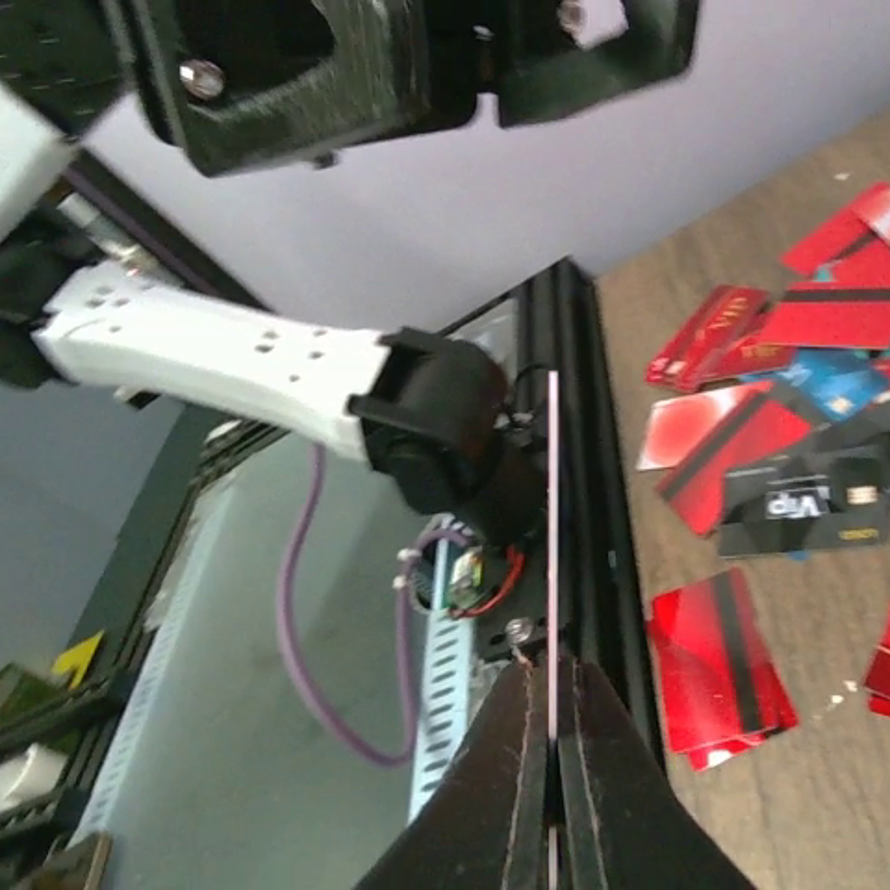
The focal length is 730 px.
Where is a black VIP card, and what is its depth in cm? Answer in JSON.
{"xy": [800, 501], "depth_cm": 37.4}
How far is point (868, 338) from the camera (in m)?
0.407
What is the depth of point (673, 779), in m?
0.332
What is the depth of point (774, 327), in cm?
45.8
